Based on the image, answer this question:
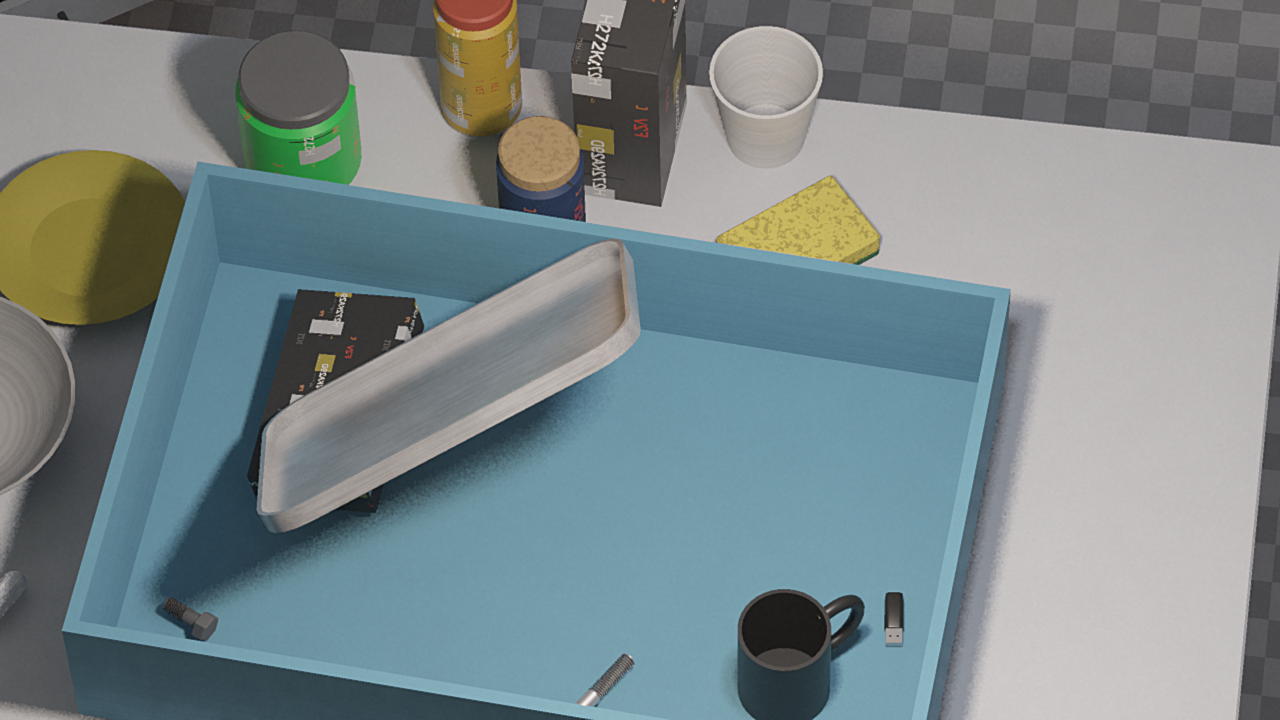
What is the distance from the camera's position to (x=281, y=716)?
13.345 ft

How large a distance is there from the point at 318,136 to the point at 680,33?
278 millimetres

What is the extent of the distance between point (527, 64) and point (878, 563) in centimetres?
136.8

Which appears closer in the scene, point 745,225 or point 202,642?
point 202,642

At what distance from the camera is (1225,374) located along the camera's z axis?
4262 mm

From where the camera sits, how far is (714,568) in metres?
4.178

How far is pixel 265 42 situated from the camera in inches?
169.16

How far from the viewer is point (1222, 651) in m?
4.138

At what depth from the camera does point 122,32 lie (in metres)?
4.443

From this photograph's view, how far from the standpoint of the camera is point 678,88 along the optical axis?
4.332 m

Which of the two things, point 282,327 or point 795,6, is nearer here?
point 282,327

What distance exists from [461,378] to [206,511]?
24.5 cm

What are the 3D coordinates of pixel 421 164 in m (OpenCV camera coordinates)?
(-0.165, -0.147, 4.373)

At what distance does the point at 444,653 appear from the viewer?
4.144 metres

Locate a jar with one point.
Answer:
(299, 109)

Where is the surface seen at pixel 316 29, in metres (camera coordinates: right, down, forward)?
(-0.305, -0.312, 5.474)

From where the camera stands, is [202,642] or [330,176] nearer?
[202,642]

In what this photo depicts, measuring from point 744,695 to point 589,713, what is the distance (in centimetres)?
15.9

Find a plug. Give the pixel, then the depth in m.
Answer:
[893, 618], 4.144 m
